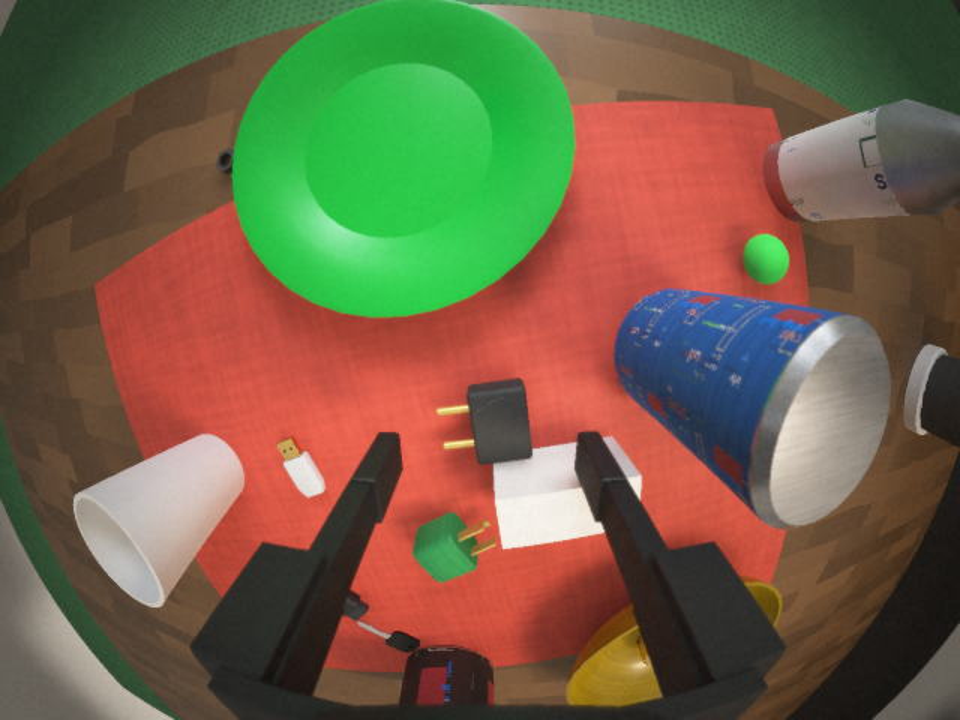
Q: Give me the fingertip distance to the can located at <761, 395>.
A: 10.6 centimetres
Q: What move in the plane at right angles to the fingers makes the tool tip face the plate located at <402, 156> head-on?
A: 4.2 centimetres left / 13.0 centimetres up
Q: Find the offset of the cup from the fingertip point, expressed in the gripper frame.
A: 15.6 centimetres left / 2.8 centimetres down / 3.9 centimetres back
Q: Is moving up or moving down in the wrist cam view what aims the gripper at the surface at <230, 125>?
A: Up
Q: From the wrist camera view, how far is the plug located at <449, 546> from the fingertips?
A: 7.0 centimetres
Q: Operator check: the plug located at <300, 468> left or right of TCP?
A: Left
